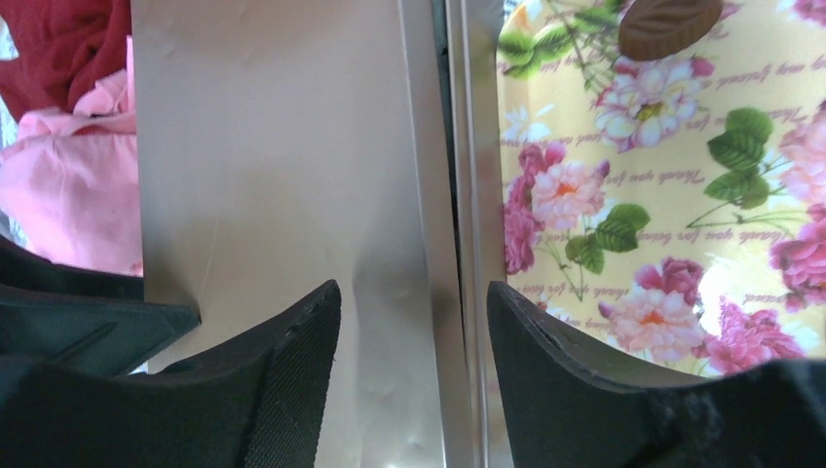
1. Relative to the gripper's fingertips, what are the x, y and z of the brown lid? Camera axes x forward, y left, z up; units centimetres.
(1.4, -9.8, 10.2)
